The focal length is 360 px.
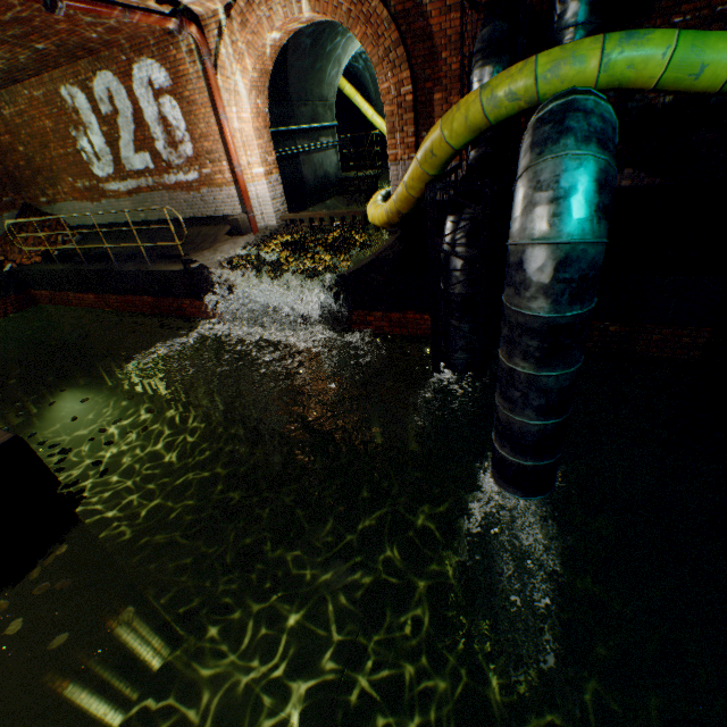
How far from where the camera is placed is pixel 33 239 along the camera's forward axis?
12.3 metres

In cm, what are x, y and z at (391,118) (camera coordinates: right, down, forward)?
(54, -471, 700)

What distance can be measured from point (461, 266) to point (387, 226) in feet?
6.81

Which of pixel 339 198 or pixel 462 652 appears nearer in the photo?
pixel 462 652

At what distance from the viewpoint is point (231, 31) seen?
7.12m

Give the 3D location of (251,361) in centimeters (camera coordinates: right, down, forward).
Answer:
(-278, -4, 903)

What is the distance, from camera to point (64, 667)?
423cm

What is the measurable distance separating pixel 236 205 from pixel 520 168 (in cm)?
854

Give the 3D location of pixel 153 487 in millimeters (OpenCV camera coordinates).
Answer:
(-5549, 3294, 9625)

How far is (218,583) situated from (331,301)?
579cm

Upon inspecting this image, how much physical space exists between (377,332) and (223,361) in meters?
4.70

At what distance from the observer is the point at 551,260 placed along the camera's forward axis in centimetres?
239

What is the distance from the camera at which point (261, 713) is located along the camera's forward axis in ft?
17.7

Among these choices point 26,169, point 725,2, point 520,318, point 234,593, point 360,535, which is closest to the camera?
point 520,318

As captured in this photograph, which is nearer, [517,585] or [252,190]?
[517,585]

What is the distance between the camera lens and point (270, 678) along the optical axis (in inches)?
225

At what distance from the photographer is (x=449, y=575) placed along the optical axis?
6.78 m

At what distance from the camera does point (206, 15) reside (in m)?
7.27

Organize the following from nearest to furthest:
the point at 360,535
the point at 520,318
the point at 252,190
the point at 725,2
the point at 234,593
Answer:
the point at 520,318 < the point at 725,2 < the point at 234,593 < the point at 360,535 < the point at 252,190

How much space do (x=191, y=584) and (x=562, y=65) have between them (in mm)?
9252

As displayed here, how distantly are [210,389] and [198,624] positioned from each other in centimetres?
599

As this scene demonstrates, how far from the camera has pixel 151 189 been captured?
33.6 feet

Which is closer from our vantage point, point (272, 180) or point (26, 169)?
point (272, 180)
